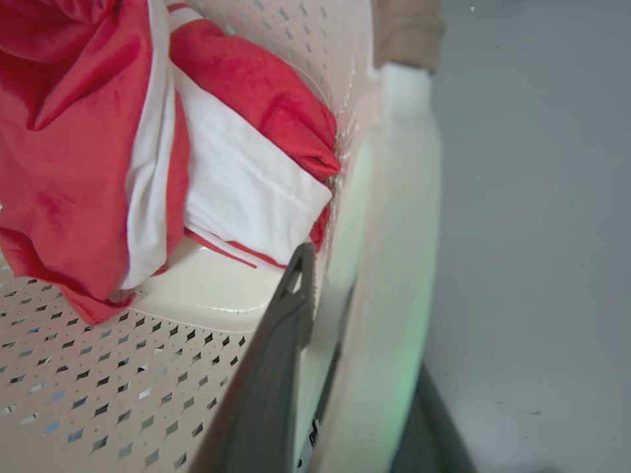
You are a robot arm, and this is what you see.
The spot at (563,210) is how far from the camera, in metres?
Approx. 0.468 m.
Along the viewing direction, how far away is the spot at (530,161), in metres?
Approx. 0.465 m.
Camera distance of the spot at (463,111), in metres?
Approx. 0.459 m.
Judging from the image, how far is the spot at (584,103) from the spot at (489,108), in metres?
Approx. 0.134 m.
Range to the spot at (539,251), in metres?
Approx. 0.455 m.
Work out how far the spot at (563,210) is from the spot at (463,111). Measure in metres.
Approx. 0.210 m.
